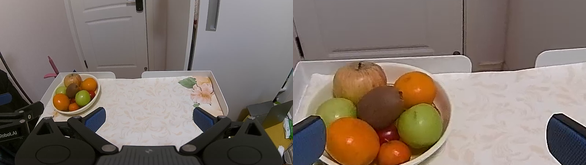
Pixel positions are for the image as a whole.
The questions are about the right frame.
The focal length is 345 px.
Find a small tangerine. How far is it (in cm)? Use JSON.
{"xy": [393, 153], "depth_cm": 36.7}
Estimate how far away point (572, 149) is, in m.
0.116
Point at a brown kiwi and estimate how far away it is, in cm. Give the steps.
Position in the image: (380, 107)
Edge pixels: (368, 92), (392, 124)
Size in pixels = √((392 − 368)² + (124 − 92)²) = 40 px
Real size ≈ 4.6 cm
Distance = focal length × real size / size in pixels = 345 × 4.6 / 40 = 39.7 cm
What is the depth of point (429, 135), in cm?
37.5
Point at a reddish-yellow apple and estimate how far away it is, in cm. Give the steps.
Position in the image: (359, 80)
Edge pixels: (333, 95), (380, 65)
Size in pixels = √((380 − 333)² + (95 − 65)²) = 56 px
Real size ≈ 7.5 cm
Distance = focal length × real size / size in pixels = 345 × 7.5 / 56 = 46.2 cm
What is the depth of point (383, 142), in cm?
38.7
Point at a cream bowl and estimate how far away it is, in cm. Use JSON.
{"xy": [436, 147], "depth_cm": 37.6}
